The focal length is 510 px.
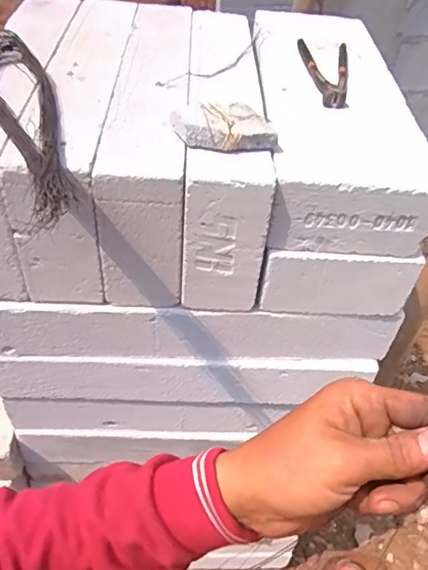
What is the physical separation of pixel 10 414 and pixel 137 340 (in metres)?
0.283

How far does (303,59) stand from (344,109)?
14.4cm

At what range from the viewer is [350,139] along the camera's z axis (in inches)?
25.66

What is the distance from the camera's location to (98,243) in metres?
0.622

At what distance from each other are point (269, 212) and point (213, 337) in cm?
22.3

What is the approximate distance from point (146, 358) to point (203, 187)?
0.297m

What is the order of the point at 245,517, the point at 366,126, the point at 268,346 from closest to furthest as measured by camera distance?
the point at 245,517 < the point at 366,126 < the point at 268,346

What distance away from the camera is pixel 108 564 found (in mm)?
309

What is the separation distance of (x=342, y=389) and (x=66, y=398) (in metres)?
0.621

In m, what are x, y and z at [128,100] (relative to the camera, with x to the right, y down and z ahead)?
(-0.110, -0.235, 0.688)

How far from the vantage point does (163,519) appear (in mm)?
297

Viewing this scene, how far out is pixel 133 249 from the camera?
24.79 inches

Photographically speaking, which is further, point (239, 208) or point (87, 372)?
point (87, 372)

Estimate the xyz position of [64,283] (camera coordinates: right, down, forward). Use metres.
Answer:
(-0.194, 0.000, 0.666)

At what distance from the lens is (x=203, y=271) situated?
25.54 inches

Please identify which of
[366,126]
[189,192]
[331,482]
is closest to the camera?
[331,482]

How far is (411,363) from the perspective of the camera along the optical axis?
6.478ft

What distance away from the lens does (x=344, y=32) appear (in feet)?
2.960

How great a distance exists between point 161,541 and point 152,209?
0.376 meters

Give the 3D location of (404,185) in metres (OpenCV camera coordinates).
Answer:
(0.211, -0.108, 0.583)

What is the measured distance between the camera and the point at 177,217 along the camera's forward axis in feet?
1.945

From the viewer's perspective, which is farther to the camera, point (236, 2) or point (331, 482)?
point (236, 2)

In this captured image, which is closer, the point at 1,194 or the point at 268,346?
the point at 1,194
